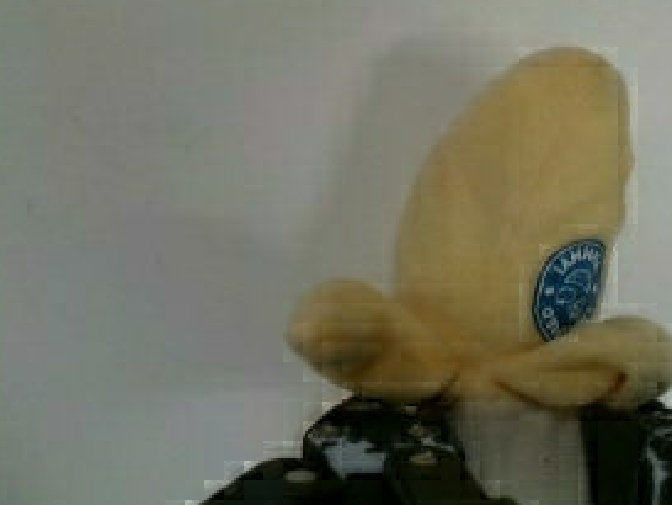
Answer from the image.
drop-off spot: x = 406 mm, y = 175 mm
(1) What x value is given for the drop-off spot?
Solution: The x value for the drop-off spot is 406 mm.
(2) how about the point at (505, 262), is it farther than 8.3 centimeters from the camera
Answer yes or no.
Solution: Yes
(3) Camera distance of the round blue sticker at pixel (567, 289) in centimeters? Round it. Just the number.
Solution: 15
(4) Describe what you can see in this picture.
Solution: A soft yellow banana-shaped toy with peeled-back flaps and a round blue label is near the dark parts of a gripper, against a plain pale background.
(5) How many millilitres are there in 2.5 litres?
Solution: There are 2,500 millilitres in 2.5 litres.
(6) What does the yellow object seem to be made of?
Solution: Soft plush fabric
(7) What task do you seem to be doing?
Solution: I seem to be grasping or handling a soft yellow toy.
